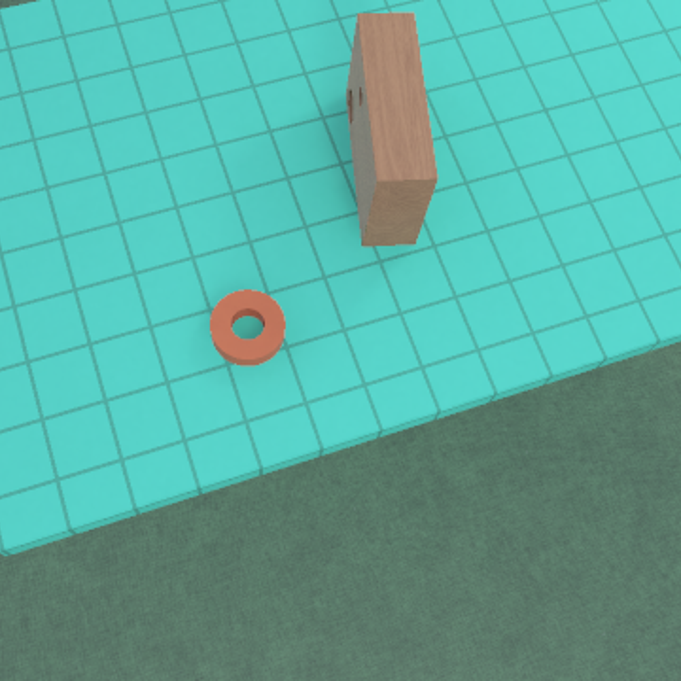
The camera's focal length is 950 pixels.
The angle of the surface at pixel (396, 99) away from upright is 90 degrees.
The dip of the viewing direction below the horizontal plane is 68 degrees.
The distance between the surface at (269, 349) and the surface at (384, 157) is 8.1 inches.
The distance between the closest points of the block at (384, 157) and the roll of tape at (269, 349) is 4.4 inches.
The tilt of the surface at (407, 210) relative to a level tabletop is 90 degrees.
